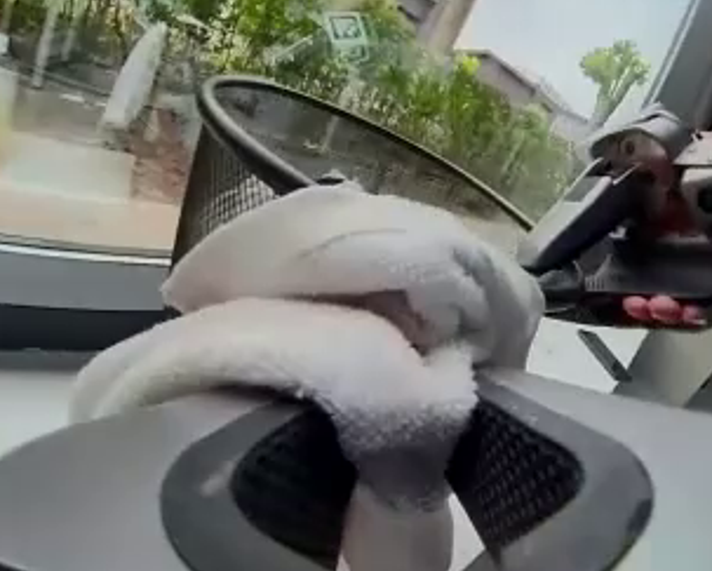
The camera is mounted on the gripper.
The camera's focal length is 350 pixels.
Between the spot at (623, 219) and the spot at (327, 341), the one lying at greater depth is the spot at (623, 219).
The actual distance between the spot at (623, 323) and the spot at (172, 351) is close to 212 mm.
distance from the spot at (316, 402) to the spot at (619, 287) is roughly 183 mm
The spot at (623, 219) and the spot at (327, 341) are 192 mm apart.
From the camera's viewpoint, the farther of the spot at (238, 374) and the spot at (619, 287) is the spot at (619, 287).
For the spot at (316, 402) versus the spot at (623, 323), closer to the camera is the spot at (316, 402).
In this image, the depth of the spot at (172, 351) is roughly 90 mm.
